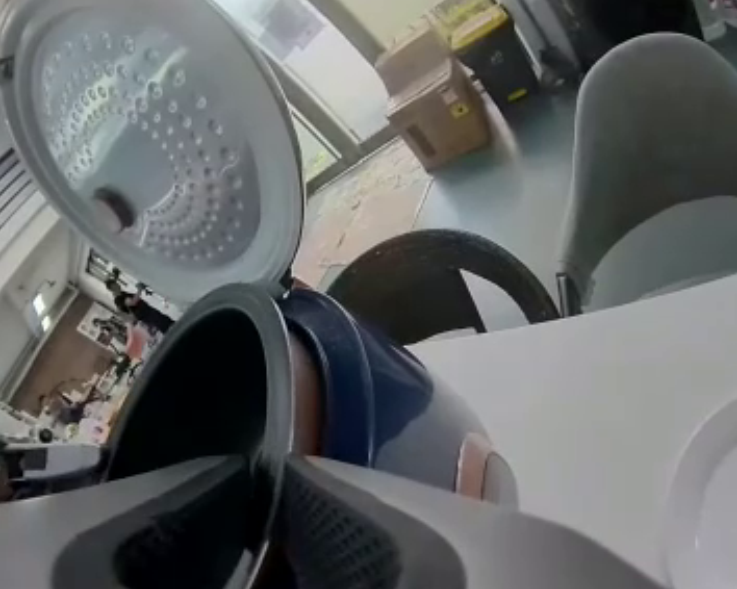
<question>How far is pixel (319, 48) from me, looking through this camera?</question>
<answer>Its depth is about 2.40 m.</answer>
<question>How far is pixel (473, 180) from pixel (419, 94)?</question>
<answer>It comes to 0.61 m.</answer>
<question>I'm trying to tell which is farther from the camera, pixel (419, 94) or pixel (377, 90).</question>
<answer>Pixel (377, 90), by depth.</answer>
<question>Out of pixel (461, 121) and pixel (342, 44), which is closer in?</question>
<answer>Pixel (461, 121), by the look of it.</answer>
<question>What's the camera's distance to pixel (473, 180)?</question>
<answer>1.94 m.</answer>
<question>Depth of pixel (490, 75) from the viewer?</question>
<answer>Around 1.95 m.</answer>
